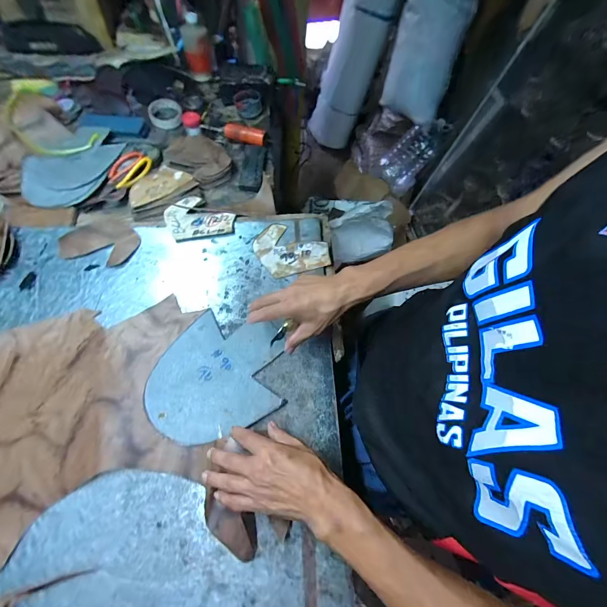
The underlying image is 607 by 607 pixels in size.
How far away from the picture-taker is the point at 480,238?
38.0 cm

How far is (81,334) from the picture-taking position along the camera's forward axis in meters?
0.506

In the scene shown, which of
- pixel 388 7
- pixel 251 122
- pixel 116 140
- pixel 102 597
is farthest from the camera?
pixel 388 7

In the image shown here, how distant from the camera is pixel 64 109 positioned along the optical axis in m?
0.785

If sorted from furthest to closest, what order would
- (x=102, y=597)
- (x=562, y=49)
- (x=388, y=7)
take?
(x=388, y=7), (x=562, y=49), (x=102, y=597)

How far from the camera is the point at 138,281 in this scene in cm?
56.4

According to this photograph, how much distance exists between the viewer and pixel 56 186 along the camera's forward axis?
65.2 centimetres

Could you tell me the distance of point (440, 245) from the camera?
399mm

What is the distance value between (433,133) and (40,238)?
1714mm

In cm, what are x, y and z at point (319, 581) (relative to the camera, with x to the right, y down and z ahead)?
(2.0, 34.4, 37.4)

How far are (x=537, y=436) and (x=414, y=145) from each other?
1.728 metres

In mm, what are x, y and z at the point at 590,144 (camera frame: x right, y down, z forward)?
(1079, -598, 1133)

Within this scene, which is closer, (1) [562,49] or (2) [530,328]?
(2) [530,328]

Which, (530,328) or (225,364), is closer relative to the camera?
(530,328)

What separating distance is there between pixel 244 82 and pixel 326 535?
3.423 feet

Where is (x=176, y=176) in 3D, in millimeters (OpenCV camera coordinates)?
(-279, -279, 663)

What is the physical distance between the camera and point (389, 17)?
62.40 inches

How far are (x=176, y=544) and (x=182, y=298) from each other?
14.18 inches

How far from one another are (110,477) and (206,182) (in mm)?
593

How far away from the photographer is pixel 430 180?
1.638 m

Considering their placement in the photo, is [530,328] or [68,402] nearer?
[530,328]

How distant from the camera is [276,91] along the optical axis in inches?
38.07

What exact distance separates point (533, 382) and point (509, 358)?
26 millimetres
